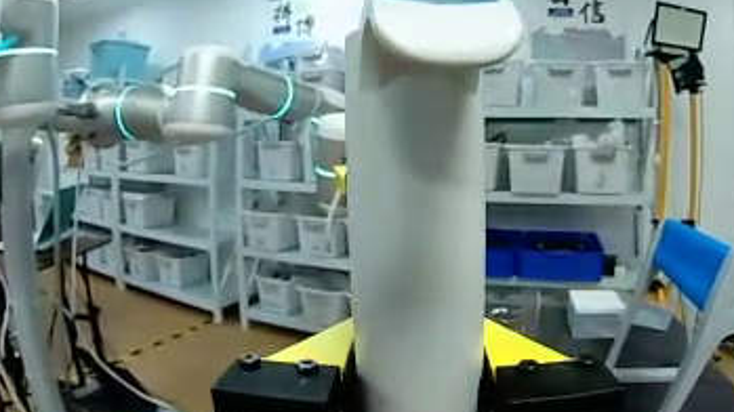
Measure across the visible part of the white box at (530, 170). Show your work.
Actual size ~ 25.1 cm
Opposite edges: (510, 170), (562, 170)
Apparent size = 562 - 510 = 52 px
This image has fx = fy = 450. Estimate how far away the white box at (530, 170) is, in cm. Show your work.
Distance from the camera = focal length * actual size / apparent size = 450 * 25.1 / 52 = 217.2 cm
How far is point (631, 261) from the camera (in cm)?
229.7
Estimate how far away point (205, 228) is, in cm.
323.9
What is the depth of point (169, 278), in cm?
283.6
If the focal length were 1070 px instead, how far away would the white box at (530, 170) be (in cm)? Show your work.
Distance from the camera = focal length * actual size / apparent size = 1070 * 25.1 / 52 = 516.5 cm
